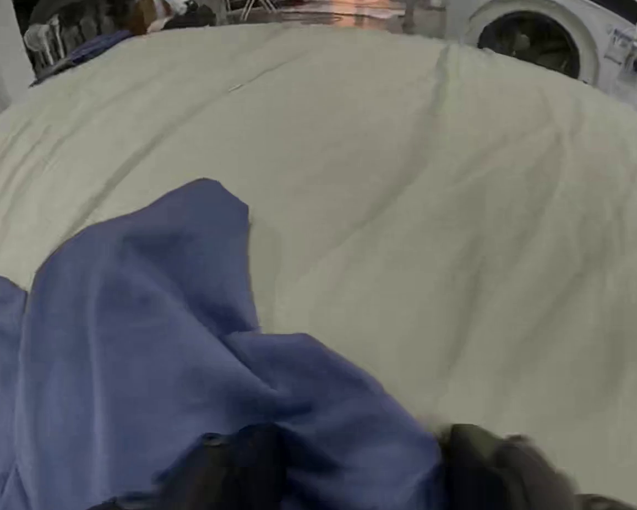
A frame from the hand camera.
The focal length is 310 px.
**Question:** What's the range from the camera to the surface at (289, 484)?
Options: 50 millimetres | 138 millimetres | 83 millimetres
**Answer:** 83 millimetres

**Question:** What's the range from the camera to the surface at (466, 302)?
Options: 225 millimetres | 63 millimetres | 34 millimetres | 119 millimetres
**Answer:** 119 millimetres

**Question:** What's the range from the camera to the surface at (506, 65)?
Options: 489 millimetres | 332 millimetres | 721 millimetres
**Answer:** 332 millimetres

